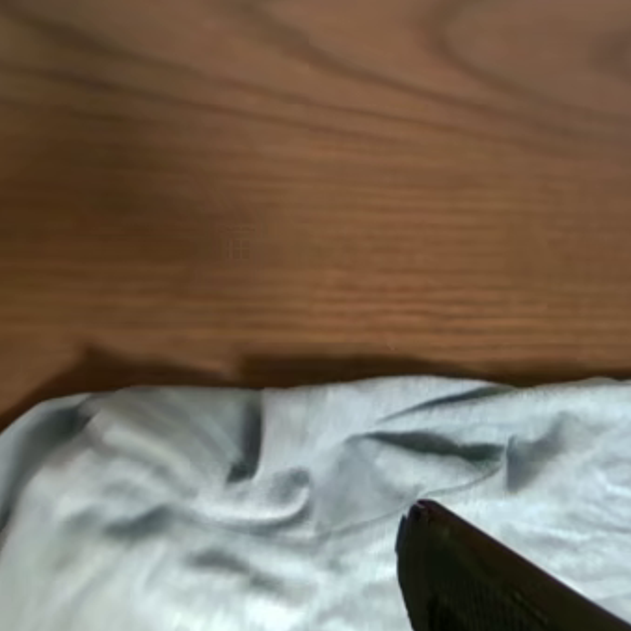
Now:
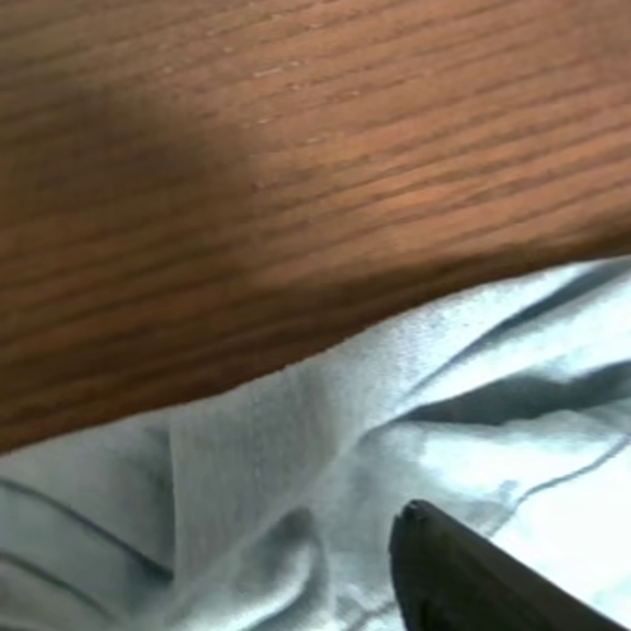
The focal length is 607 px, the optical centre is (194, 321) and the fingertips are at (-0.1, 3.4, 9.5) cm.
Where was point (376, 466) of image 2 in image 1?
[352, 457]
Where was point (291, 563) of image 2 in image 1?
[297, 493]
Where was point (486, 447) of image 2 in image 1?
[413, 463]
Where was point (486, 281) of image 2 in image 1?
[435, 375]
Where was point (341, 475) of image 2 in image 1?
[331, 456]
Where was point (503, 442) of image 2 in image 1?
[423, 462]
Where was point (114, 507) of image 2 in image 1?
[221, 435]
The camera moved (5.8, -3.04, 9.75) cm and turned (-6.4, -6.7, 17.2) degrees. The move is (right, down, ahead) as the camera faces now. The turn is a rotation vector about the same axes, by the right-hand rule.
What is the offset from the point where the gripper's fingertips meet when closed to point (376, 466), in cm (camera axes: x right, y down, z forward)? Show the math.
In image 1: (352, 457)
Lens distortion: small
Without the rotation = (352, 457) rotated by (6.4, 6.7, -17.2) degrees = (451, 328)
Disparity in y = 328 - 466 = -138 px
Pixels from centre = 328 - 321 = 7 px
Depth = (focal length * move down - pixels from centre * move ahead) / disparity = (607 * (-3.04) - 7 * 9.75) / (-138) = (-1845.28 - 68.25) / (-138) = -1913.53 / (-138) = 13.9 cm
Right of the camera = (x - centre x) * depth / focal length = (376 - 194) * 13.9 / 607 = 4.2 cm
Down from the camera = (y - centre y) * depth / focal length = (466 - 321) * 13.9 / 607 = 3.3 cm
Offset = (right, down, depth) - fingertips = (4.2, 3.3, 13.9) - (-0.1, 3.4, 9.5) = (4.3, -0.1, 4.4) cm
Between the fingers? no
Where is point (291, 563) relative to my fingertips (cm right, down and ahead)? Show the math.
In image 1: (297, 493)
Lens distortion: small
Without the rotation = (297, 493) rotated by (6.4, 6.7, -17.2) degrees = (405, 378)
Disparity in y = 378 - 563 = -185 px
Pixels from centre = 378 - 321 = 57 px
Depth = (focal length * move down - pixels from centre * move ahead) / disparity = (607 * (-3.04) - 57 * 9.75) / (-185) = (-1845.28 - 555.75) / (-185) = -2401.03 / (-185) = 13.0 cm
Right of the camera = (x - centre x) * depth / focal length = (291 - 194) * 13.0 / 607 = 2.1 cm
Down from the camera = (y - centre y) * depth / focal length = (563 - 321) * 13.0 / 607 = 5.2 cm
Offset = (right, down, depth) - fingertips = (2.1, 5.2, 13.0) - (-0.1, 3.4, 9.5) = (2.2, 1.8, 3.5) cm
Between the fingers? no
